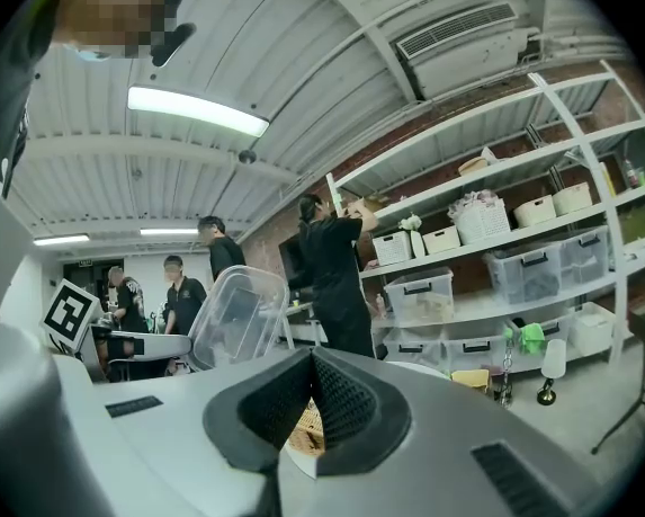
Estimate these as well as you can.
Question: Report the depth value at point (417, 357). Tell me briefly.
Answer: The camera is 1.06 m from point (417, 357).

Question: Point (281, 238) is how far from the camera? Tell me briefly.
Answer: Maybe 3.00 m.

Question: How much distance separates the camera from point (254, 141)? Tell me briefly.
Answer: That's 1.79 m.

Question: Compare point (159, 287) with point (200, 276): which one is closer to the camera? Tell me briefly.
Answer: The closer one is point (159, 287).

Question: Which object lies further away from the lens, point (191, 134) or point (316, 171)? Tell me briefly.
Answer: It's point (316, 171).

